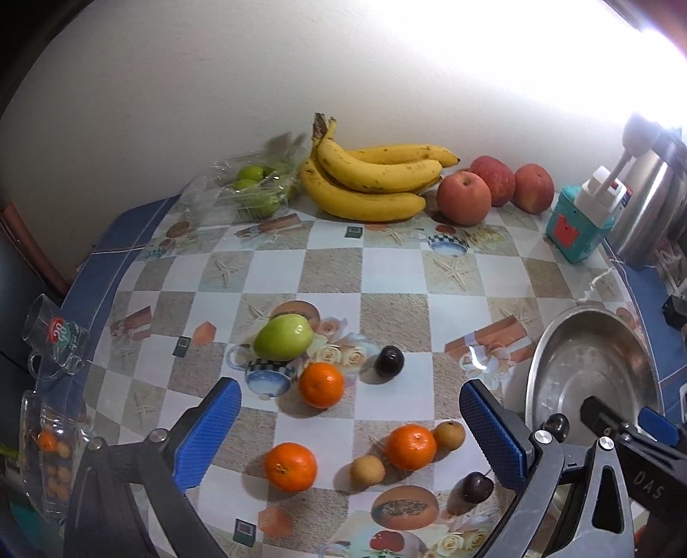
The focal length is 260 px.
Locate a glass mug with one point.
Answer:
(54, 339)

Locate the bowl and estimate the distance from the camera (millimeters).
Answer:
(541, 369), 193 millimeters

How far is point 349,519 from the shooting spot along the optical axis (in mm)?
156

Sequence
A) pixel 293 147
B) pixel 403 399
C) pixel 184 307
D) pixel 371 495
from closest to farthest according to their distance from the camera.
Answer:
1. pixel 371 495
2. pixel 403 399
3. pixel 184 307
4. pixel 293 147

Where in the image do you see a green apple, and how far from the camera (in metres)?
(284, 336), 0.215 metres

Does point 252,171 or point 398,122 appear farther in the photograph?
point 252,171

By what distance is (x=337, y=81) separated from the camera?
0.978 feet

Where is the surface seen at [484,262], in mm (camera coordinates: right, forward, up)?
(162, 281, 47)

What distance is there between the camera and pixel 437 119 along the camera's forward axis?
0.326 meters

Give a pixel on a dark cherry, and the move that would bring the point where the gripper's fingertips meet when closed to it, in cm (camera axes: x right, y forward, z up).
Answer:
[478,487], offset (9.9, 1.4, -10.6)

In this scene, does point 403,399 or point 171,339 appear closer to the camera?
point 403,399

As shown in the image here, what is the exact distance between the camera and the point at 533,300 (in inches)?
9.72

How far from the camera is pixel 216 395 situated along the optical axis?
88 mm

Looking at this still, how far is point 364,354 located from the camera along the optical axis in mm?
235

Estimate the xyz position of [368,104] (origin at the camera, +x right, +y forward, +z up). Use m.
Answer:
(0.031, 0.324, 0.306)

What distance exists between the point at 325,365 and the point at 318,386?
0.060 ft

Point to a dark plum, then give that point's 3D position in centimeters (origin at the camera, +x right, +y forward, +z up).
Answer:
(390, 362), at (3.4, 20.7, -4.8)

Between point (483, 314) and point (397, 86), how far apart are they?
13.79 inches

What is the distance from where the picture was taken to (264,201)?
32.9cm

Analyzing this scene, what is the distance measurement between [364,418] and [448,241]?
0.743ft

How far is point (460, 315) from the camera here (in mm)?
247

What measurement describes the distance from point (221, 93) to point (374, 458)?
0.544 meters
